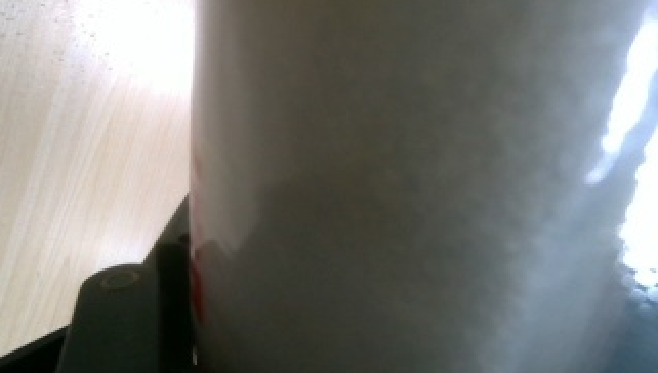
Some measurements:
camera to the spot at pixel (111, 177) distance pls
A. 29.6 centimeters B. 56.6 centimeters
A
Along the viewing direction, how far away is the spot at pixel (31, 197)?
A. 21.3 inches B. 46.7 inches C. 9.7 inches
C
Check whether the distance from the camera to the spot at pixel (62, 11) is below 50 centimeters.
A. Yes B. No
A
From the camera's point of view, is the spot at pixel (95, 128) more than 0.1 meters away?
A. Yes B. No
A
